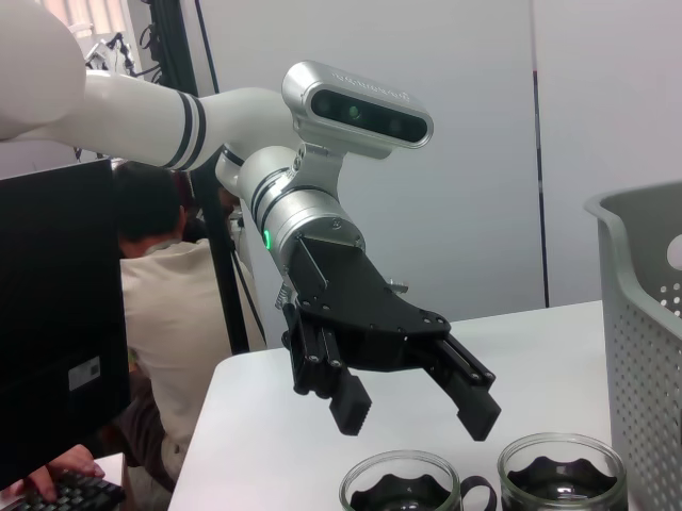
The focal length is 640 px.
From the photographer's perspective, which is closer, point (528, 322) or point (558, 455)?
point (558, 455)

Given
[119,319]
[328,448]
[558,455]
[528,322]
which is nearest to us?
[558,455]

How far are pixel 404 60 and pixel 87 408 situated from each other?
23.39 inches

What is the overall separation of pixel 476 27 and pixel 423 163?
6.68 inches

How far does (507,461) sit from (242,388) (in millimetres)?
327

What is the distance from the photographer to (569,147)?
0.802 metres

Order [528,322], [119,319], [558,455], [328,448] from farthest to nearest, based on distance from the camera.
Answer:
[119,319] → [528,322] → [328,448] → [558,455]

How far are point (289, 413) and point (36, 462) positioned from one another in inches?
15.07

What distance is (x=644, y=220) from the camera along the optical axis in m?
0.449

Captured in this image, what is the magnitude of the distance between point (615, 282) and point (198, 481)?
346 mm

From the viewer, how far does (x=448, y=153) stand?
0.810 metres

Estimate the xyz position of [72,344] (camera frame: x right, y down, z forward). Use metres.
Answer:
(-0.337, 0.104, 0.800)

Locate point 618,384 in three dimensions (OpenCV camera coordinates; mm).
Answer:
(169, 78, 406)

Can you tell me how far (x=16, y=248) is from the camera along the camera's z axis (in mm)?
704

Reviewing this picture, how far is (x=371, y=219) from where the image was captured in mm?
837

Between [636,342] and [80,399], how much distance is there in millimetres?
696

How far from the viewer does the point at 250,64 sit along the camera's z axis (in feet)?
2.572

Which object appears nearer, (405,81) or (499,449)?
(499,449)

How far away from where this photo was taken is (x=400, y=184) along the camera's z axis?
0.823 metres

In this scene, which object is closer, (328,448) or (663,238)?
(663,238)

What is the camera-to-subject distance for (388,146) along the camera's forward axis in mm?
410

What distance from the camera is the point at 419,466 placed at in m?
0.423

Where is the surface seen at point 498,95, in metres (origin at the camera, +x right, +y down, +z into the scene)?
(0.183, -0.200, 0.787)
